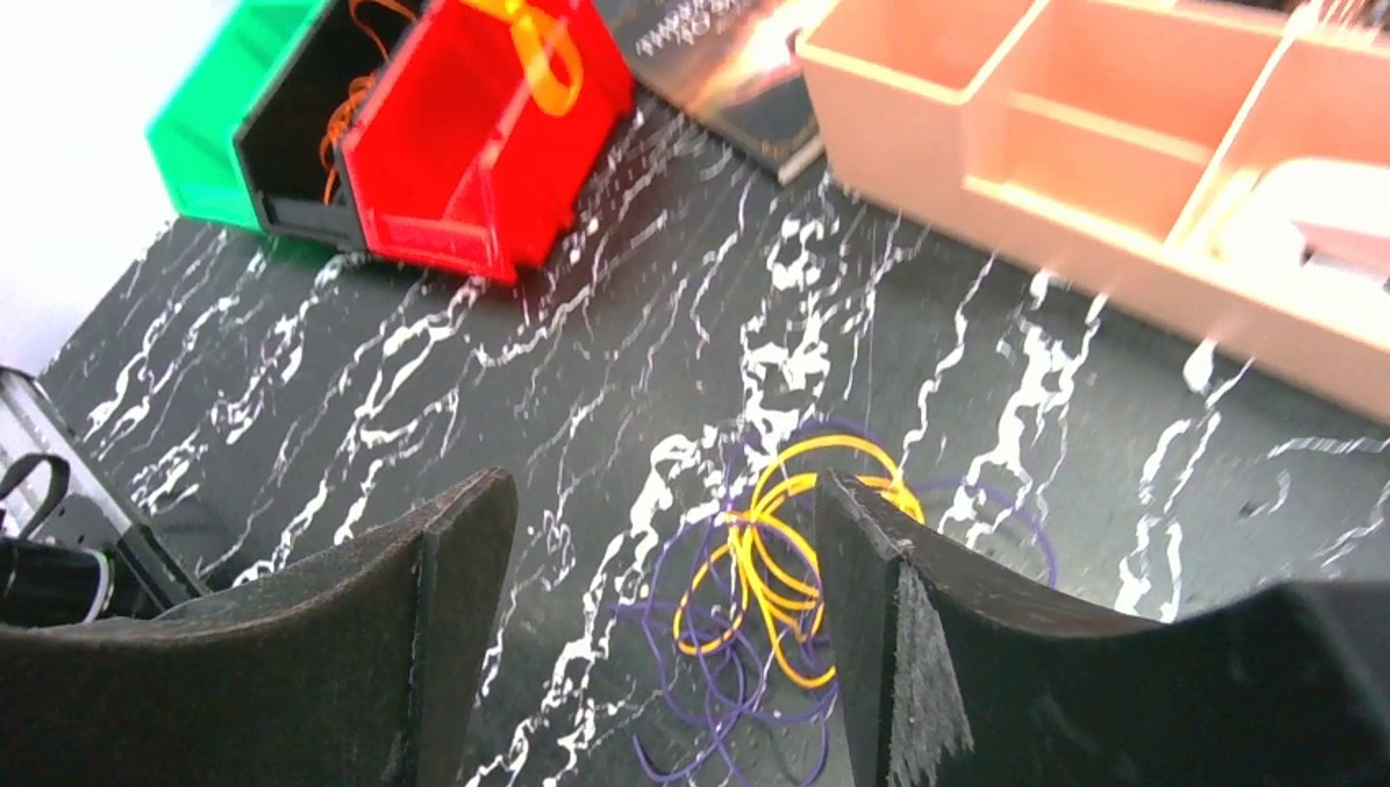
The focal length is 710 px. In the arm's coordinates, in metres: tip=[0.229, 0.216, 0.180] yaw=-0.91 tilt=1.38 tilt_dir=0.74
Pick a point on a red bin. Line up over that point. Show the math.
Red bin: pixel (518, 151)
Spot straight below the gripper: (830, 623)
Gap right in the image ≈ -0.129 m
Gap up in the image ≈ 0.243 m
Image right, in the arm's axes = (cos(yaw), sin(yaw)) = (cos(-0.91), sin(-0.91)) = (0.614, -0.790)
Image up, in the arm's axes = (-sin(yaw), cos(yaw)) = (0.790, 0.614)
Move = gap right × image right + gap up × image up = -0.129 × (0.614, -0.790) + 0.243 × (0.790, 0.614) = (0.113, 0.251) m
Goal = tip + move = (0.229, 0.216) + (0.113, 0.251) = (0.342, 0.467) m
Distance to move = √(0.113² + 0.251²) = 0.275 m
Lined up before the move (within 0.02 m)? 0.275 ≥ 0.02, so no
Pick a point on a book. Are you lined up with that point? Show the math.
Book: pixel (707, 48)
Spot straight below the gripper: (830, 623)
Gap right in the image ≈ -0.038 m
Gap up in the image ≈ 0.350 m
Image right, in the arm's axes = (cos(yaw), sin(yaw)) = (cos(-0.91), sin(-0.91)) = (0.614, -0.790)
Image up, in the arm's axes = (-sin(yaw), cos(yaw)) = (0.790, 0.614)
Move = gap right × image right + gap up × image up = -0.038 × (0.614, -0.790) + 0.350 × (0.790, 0.614) = (0.253, 0.245) m
Goal = tip + move = (0.229, 0.216) + (0.253, 0.245) = (0.482, 0.461) m
Distance to move = √(0.253² + 0.245²) = 0.352 m
Lined up (within 0.02 m)? 0.352 ≥ 0.02, so no
